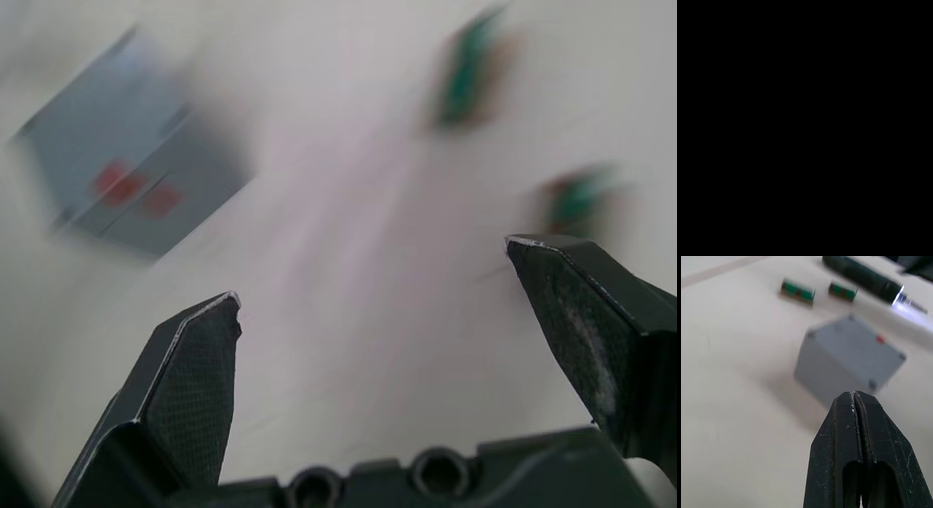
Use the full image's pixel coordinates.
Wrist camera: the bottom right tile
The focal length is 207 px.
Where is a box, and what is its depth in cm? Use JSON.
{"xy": [848, 360], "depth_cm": 17.9}
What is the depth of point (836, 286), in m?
0.348
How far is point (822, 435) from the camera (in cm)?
6.8
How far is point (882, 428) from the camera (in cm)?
6.7
